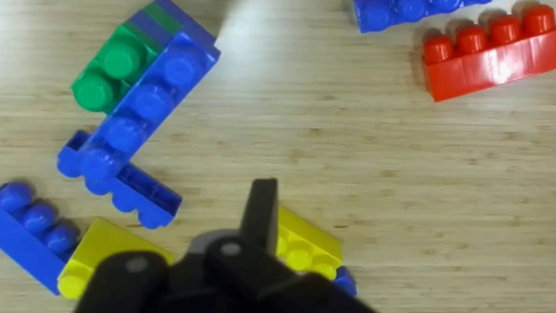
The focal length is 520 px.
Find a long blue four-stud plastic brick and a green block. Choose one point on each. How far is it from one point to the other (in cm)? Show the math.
Long blue four-stud plastic brick: pixel (137, 191), depth ≈ 51.9 cm
Green block: pixel (131, 51), depth ≈ 34.7 cm
Offset in the image plane ≈ 12.5 cm
Depth offset = 51.9 - 34.7 = 17.2 cm
Total distance = sqrt(offset in the image plane^2 + depth offset^2) = sqrt(12.5^2 + 17.2^2) = 21.3 cm
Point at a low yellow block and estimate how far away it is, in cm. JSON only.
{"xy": [108, 240], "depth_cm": 54.1}
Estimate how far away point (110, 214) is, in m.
0.565
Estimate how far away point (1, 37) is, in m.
0.481
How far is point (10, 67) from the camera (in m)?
0.493
